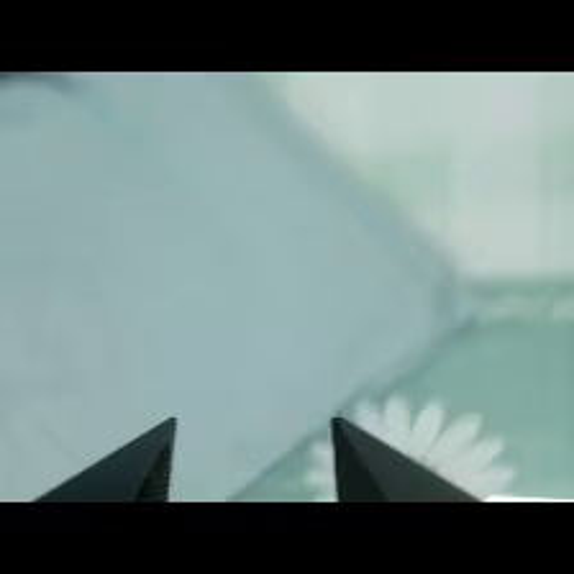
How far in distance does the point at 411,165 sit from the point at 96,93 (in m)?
0.183

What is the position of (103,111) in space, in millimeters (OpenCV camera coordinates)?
(-84, -121, 342)

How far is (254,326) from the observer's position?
0.352m

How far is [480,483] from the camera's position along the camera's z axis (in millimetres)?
342

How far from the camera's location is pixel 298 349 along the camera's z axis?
349 mm

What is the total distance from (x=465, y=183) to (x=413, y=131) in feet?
0.123

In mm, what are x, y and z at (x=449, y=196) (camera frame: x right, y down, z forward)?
(105, -65, 308)

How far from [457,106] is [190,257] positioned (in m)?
0.166

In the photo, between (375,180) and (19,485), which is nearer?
(375,180)

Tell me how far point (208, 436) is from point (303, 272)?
126 mm

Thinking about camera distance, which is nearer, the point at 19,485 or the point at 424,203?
the point at 424,203

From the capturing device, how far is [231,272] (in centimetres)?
34.7

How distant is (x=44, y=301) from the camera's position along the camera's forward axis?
1.261 ft

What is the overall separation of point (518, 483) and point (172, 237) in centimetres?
24.6

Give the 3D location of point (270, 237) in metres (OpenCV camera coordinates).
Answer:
(0.012, -0.047, 0.336)

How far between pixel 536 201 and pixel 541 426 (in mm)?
123

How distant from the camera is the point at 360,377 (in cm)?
34.3

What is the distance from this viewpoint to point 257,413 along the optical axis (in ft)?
1.204

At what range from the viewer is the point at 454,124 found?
30.0 cm

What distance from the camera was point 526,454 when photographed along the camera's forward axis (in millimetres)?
331
